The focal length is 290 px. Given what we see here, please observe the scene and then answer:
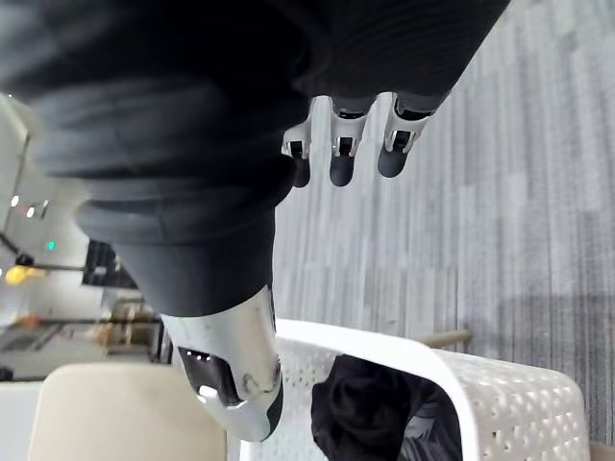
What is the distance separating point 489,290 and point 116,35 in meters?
0.74

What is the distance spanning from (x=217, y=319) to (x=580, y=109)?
0.78m

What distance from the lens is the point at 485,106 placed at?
69.7 cm

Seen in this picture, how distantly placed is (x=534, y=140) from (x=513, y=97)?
123 millimetres

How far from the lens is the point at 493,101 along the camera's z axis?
2.241 feet

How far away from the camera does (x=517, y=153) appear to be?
0.62 meters

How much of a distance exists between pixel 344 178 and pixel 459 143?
684 mm

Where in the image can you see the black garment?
[360,414]

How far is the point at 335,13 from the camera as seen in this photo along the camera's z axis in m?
0.04

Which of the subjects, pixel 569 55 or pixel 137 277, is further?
pixel 569 55

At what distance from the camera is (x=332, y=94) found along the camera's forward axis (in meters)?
0.06

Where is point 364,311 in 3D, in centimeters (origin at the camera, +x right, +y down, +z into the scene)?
(20.5, 22.4, 91.3)

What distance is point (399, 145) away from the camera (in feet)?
0.51

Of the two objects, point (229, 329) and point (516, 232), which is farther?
point (516, 232)

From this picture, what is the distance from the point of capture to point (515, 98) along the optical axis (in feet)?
2.11

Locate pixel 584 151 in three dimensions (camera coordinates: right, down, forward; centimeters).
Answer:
(52.8, -16.5, 53.1)

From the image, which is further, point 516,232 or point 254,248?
point 516,232

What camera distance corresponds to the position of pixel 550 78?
0.59 m
